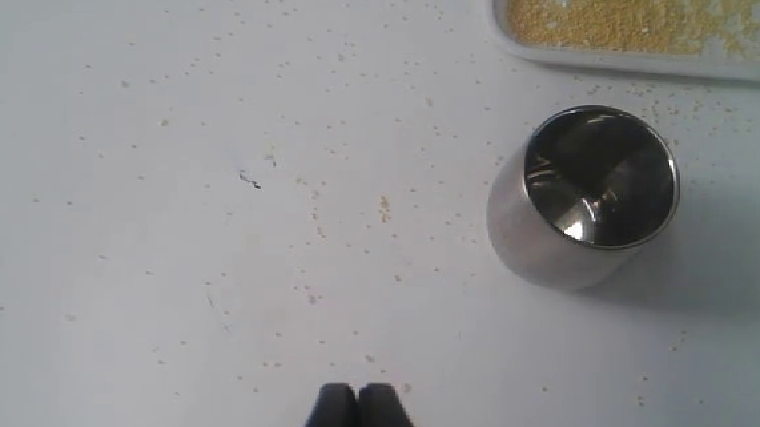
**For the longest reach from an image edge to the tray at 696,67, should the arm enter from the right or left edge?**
Left.

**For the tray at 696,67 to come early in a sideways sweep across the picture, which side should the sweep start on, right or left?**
Right.

